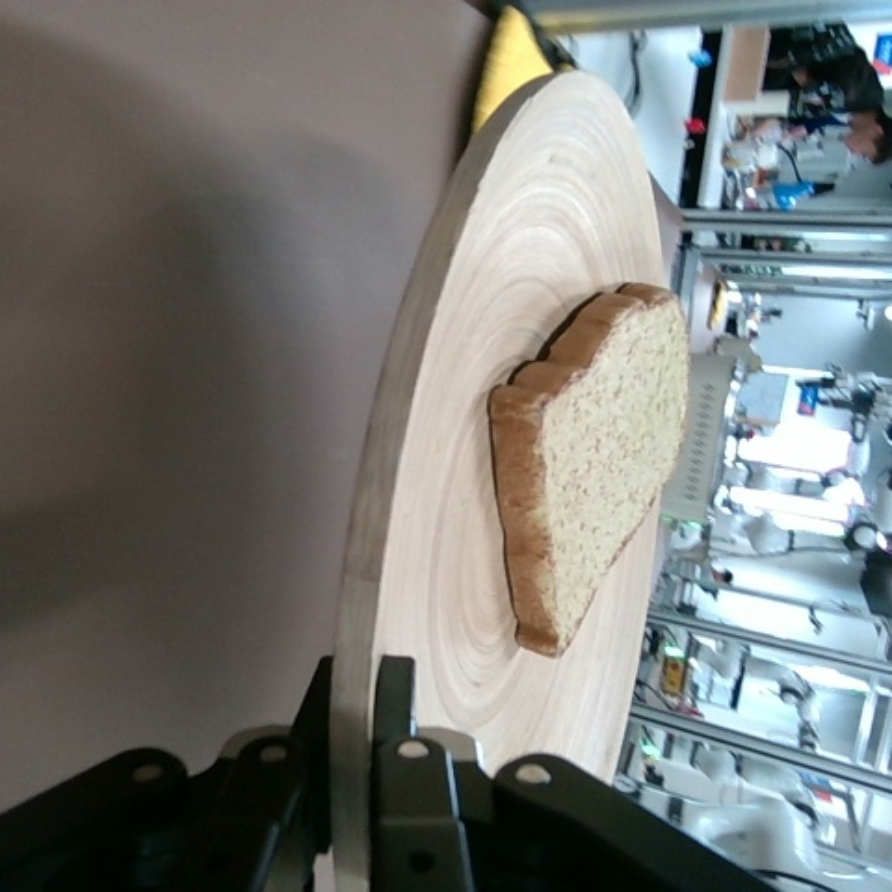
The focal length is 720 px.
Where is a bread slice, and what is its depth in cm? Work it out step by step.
Position in the image: (590, 419)
Edge pixels: (589, 301), (589, 606)
Size in pixels = 606 - 301 = 305 px
Actual size ≈ 11.8 cm
Distance = focal length · actual size / size in pixels = 720 · 11.8 / 305 = 27.9 cm
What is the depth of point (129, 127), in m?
0.234
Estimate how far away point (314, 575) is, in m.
0.390
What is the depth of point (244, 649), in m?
0.340
